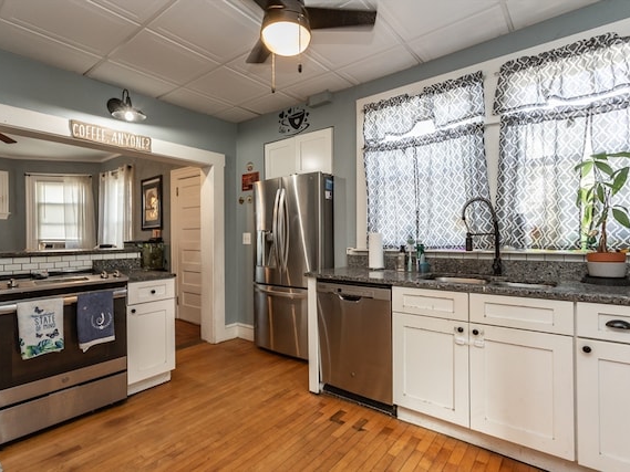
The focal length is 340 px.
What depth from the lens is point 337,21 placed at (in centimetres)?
189

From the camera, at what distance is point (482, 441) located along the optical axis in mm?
1955

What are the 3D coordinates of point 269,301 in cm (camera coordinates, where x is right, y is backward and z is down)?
(-46, -347, 66)

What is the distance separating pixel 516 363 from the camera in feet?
5.88

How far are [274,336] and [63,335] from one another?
1.78 metres

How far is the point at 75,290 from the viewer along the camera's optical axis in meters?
2.24

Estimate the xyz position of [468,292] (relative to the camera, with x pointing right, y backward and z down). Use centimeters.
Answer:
(87, -193, 32)

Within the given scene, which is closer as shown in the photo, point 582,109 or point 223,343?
point 582,109

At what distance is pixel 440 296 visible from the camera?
2033 mm

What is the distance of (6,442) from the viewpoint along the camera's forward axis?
6.49ft

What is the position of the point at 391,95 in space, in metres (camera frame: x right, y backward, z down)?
(0.65, -2.91, -1.20)

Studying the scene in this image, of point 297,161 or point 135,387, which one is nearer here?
point 135,387

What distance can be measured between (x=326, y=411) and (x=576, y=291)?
5.48ft

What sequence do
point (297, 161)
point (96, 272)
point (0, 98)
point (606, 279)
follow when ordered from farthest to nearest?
1. point (297, 161)
2. point (96, 272)
3. point (0, 98)
4. point (606, 279)

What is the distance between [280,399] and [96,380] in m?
1.28

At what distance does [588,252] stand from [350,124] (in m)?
2.08

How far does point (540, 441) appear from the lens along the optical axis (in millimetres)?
1720

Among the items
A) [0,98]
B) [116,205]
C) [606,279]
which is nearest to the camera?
[606,279]

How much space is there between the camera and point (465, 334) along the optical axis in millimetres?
1943

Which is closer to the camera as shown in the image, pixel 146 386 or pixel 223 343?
pixel 146 386

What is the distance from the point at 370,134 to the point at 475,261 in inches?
54.3

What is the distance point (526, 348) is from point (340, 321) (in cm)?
114

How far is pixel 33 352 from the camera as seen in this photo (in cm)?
203
